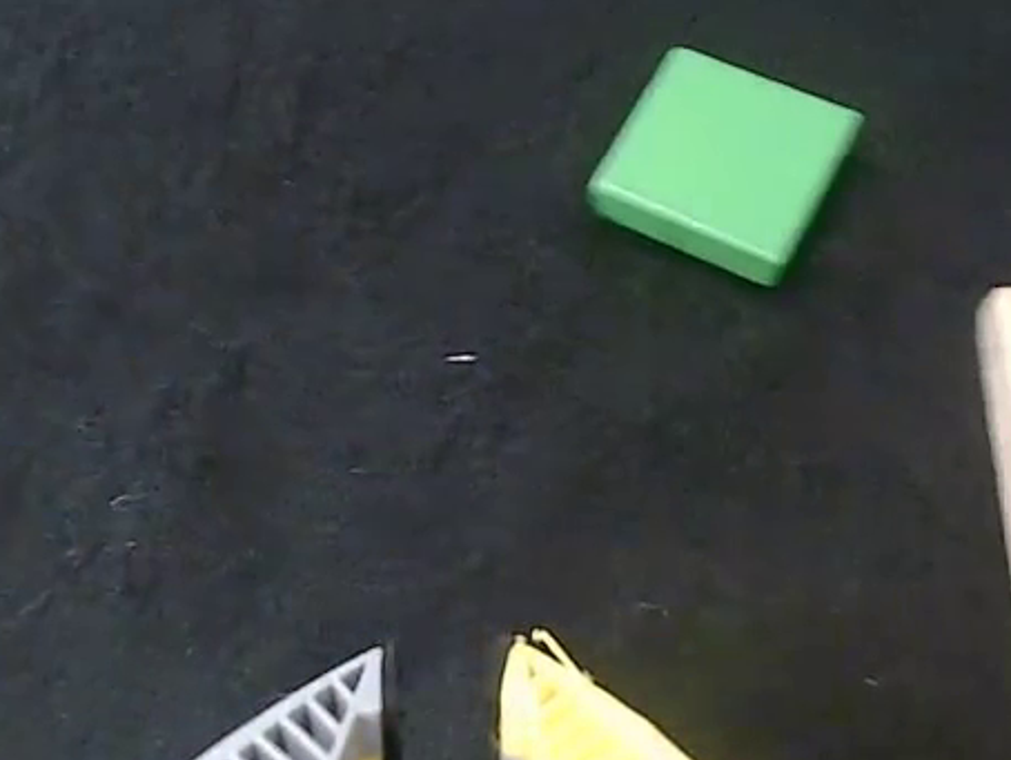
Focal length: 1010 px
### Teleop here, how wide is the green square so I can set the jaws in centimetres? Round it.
4 cm

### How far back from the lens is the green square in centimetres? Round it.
18 cm

